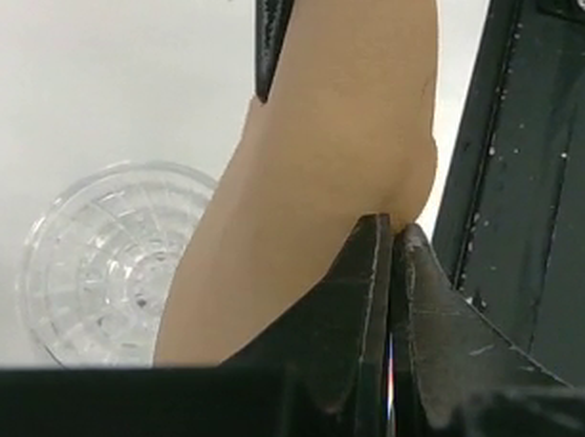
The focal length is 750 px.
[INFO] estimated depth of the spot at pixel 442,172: 57.0 centimeters.
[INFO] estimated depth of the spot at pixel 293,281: 15.5 centimeters.
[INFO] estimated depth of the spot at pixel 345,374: 7.6 centimeters.
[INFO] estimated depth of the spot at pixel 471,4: 59.2 centimeters.
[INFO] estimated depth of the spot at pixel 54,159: 55.9 centimeters.
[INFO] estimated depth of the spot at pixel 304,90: 14.6 centimeters.
